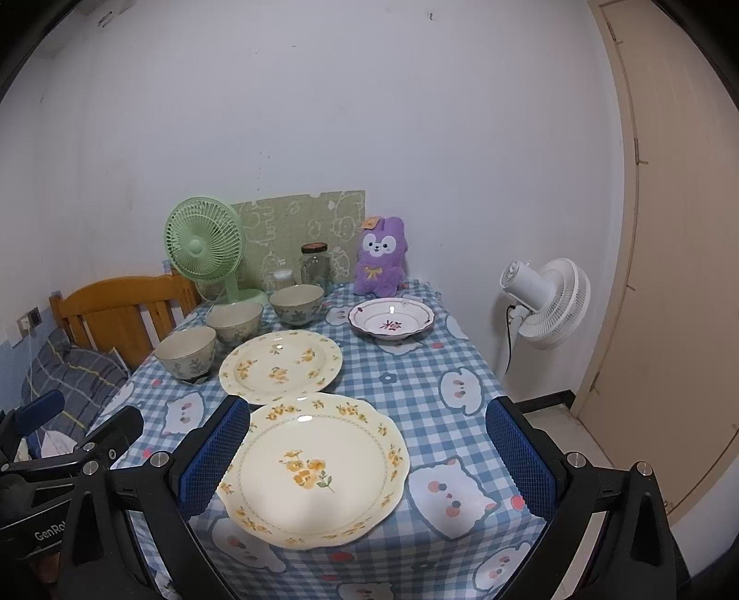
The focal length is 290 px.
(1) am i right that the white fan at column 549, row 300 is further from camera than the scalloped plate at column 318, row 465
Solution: Yes.
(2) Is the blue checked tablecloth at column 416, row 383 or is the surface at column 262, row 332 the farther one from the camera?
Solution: The more distant is the surface at column 262, row 332.
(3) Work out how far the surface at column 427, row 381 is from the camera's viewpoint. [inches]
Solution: It's 17.0 inches away.
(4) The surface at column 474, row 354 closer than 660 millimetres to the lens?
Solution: Yes.
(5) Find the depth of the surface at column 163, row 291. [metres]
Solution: About 0.770 metres.
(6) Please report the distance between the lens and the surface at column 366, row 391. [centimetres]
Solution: It's 41.7 centimetres away.
